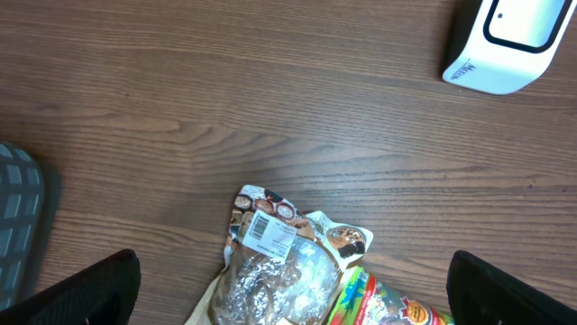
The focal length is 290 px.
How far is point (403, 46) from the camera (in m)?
0.364
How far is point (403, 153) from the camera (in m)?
0.351
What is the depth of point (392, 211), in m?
0.345
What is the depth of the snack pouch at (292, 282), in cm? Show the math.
True span ≈ 12.5 cm
Endpoints: (225, 256), (334, 299)
Span in pixels = √((334 − 225)² + (299 − 256)²) = 117 px
Distance from the camera = focal length × true span ÷ span in pixels = 290 × 12.5 ÷ 117 = 31.0 cm
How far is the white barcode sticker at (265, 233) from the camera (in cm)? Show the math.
True span ≈ 4.8 cm
Endpoints: (248, 226), (290, 245)
Span in pixels = √((290 − 248)² + (245 − 226)²) = 46 px
Distance from the camera = focal length × true span ÷ span in pixels = 290 × 4.8 ÷ 46 = 30.3 cm
